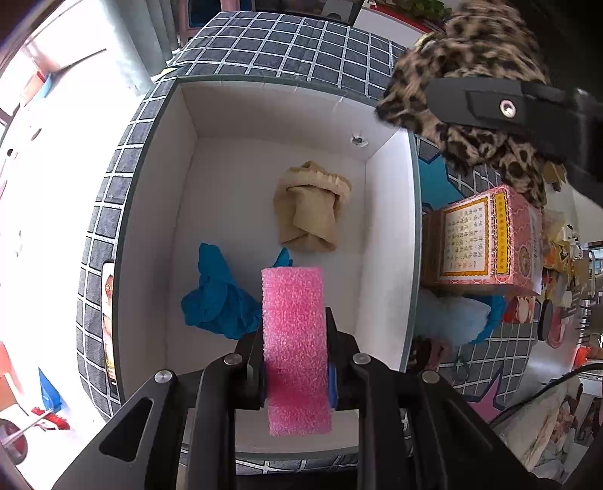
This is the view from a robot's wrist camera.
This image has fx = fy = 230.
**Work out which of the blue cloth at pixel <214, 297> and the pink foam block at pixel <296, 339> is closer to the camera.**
The nearer one is the pink foam block.

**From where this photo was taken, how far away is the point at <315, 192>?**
Estimated at 7.7 inches.

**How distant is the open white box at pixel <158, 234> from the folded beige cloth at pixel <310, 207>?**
The distance is about 5.2 inches.

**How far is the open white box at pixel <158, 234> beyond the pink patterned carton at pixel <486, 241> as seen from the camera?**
Roughly 1.6 inches.

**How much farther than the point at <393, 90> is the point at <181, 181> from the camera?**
The point at <181, 181> sits 5.0 inches further back.

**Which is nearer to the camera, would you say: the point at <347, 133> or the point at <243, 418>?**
Closer: the point at <243, 418>

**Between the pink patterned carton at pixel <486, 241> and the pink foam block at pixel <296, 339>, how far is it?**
The distance is about 6.2 inches.

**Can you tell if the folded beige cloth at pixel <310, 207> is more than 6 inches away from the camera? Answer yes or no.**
yes

